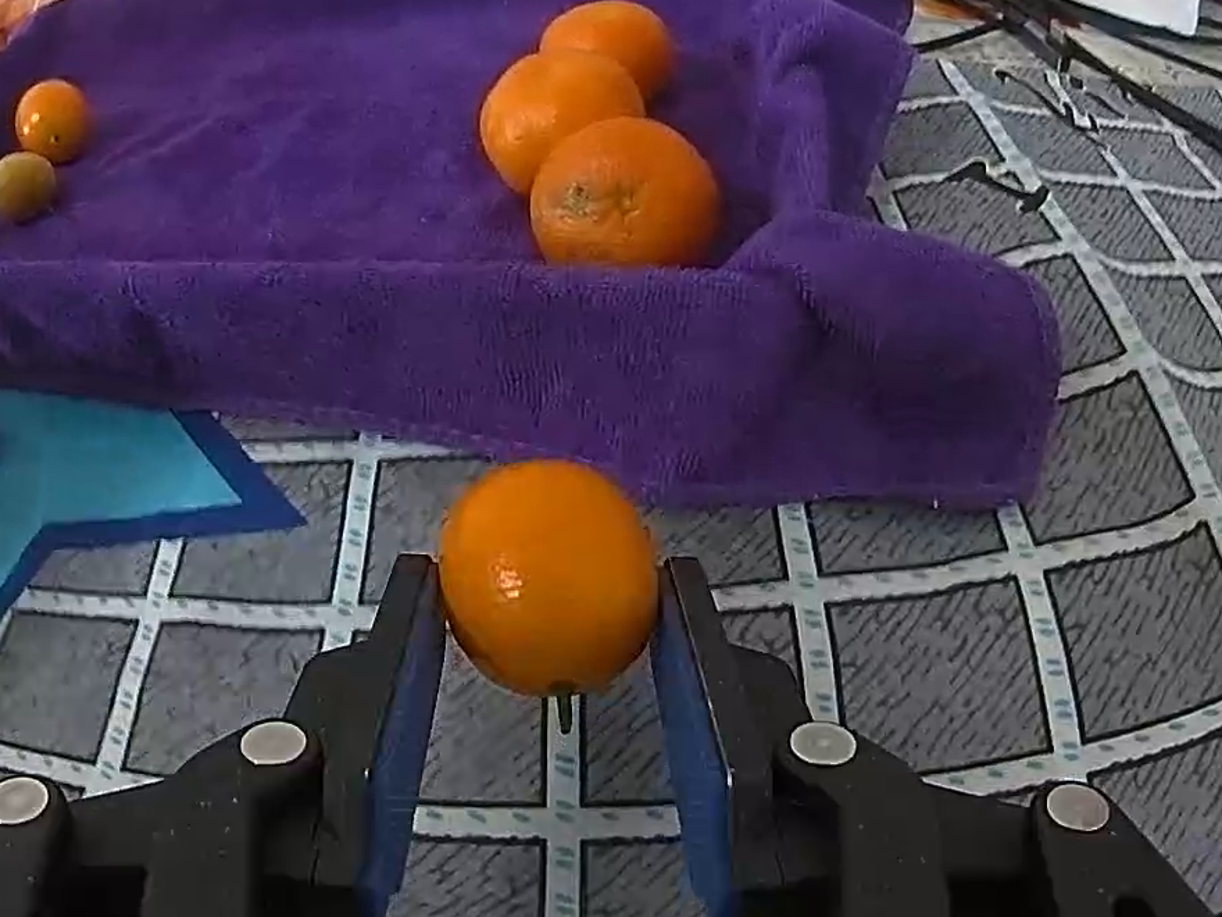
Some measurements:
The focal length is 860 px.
The estimated width of the tangerine at (547, 578) is 29 mm.
The real-world distance between the tangerine at (547, 578) and the purple towel at (321, 196) is approximately 168 mm.
Ranking the tangerine at (547, 578) and the purple towel at (321, 196) by depth, the farther comes out as the purple towel.
